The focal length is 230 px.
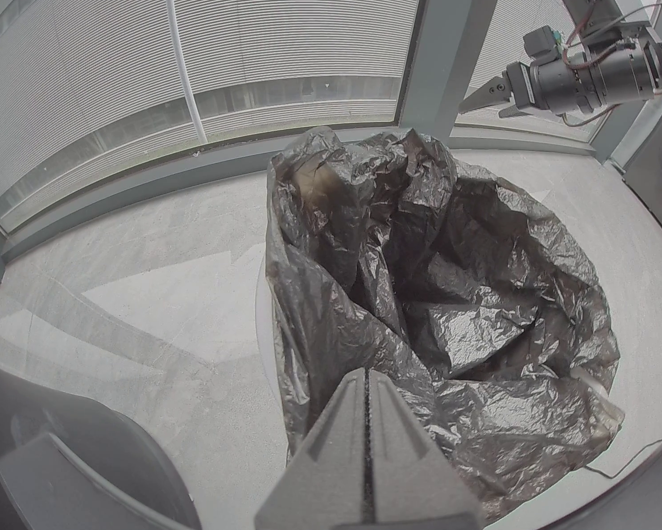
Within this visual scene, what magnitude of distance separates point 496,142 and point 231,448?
1.032 m

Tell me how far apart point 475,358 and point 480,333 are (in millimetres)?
22

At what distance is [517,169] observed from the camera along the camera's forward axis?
23.04 inches

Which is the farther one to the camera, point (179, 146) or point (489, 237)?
point (179, 146)

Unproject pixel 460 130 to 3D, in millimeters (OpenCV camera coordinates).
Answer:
(412, -440, 605)

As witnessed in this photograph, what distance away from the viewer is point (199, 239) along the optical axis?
0.426 metres

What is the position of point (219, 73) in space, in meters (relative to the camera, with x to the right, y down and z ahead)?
(-0.256, -0.404, 0.387)

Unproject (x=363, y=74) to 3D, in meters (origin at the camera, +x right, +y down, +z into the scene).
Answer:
(0.067, -0.469, 0.459)

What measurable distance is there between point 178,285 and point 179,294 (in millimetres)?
18

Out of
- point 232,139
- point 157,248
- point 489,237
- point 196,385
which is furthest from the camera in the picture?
point 232,139

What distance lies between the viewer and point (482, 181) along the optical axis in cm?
15.4

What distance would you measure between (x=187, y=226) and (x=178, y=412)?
343 mm

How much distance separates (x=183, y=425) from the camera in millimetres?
260

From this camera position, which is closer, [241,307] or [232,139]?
[241,307]

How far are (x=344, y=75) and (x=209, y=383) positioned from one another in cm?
67.1

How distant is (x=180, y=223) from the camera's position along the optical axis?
447mm

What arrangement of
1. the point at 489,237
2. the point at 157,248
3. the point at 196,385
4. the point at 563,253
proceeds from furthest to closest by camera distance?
the point at 157,248 → the point at 196,385 → the point at 489,237 → the point at 563,253

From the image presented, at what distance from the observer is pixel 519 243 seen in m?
0.156

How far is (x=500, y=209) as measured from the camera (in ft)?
0.499

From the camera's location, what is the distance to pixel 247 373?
30.4 centimetres

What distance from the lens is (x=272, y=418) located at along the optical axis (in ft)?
0.897

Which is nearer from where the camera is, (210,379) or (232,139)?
(210,379)

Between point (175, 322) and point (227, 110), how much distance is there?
466mm
